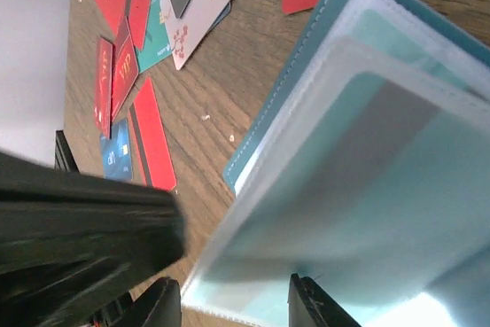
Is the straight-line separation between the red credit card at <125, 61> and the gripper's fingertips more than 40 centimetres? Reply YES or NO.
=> NO
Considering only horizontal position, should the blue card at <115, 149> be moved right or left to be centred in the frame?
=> right
